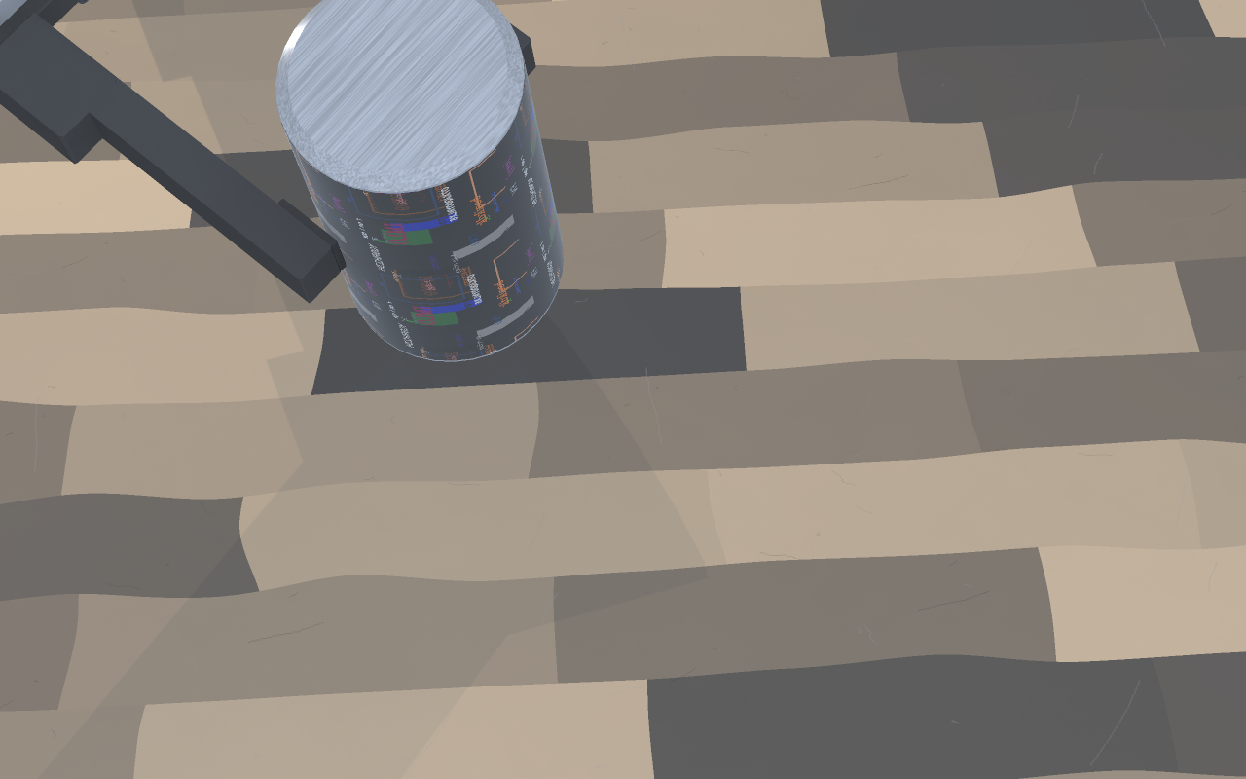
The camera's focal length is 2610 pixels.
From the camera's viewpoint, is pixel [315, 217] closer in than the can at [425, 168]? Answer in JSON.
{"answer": false}
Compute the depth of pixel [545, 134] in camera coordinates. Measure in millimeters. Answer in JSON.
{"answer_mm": 1057}
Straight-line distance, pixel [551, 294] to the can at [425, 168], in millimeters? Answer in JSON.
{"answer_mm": 115}
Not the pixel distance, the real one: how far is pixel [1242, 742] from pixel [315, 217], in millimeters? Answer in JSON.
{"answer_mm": 414}
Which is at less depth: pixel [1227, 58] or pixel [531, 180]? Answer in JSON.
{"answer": "pixel [531, 180]"}
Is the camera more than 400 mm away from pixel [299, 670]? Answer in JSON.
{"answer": true}
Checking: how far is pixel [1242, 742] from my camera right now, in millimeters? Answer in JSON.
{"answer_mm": 822}
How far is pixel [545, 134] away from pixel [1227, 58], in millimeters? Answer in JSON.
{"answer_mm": 285}
